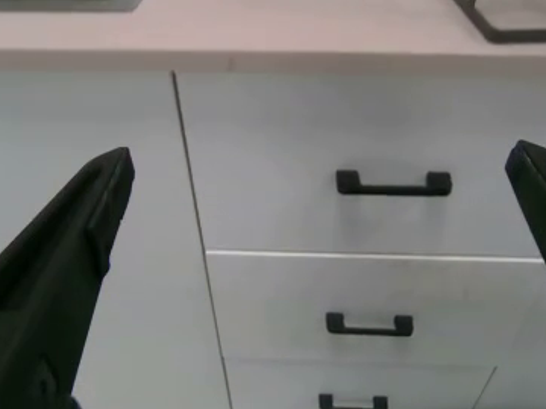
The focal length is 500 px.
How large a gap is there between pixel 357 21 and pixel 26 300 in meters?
0.34

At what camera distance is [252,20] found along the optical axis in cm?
37.1

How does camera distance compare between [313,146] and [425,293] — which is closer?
[313,146]

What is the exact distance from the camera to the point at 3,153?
419mm

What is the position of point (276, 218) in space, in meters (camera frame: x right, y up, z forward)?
(0.003, -0.014, 0.465)

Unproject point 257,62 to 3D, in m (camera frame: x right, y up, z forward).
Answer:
(-0.012, 0.101, 0.352)

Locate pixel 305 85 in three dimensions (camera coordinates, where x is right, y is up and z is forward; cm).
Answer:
(2.4, 8.9, 36.9)

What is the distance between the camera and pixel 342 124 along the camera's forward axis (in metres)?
0.39

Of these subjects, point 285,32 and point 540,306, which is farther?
point 540,306

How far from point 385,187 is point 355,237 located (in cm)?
8.0

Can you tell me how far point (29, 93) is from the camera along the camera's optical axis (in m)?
0.38

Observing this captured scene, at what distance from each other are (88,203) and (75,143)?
33.2cm

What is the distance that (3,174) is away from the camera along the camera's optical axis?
0.43 metres

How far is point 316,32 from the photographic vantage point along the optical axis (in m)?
0.36

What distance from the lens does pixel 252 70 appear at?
35.6 cm

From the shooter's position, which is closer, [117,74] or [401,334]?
[117,74]

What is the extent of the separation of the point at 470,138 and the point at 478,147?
0.01 metres

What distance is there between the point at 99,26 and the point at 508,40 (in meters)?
0.30

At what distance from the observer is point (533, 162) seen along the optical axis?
0.386ft

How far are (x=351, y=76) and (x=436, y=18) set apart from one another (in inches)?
3.39

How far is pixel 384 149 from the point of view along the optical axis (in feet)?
1.33
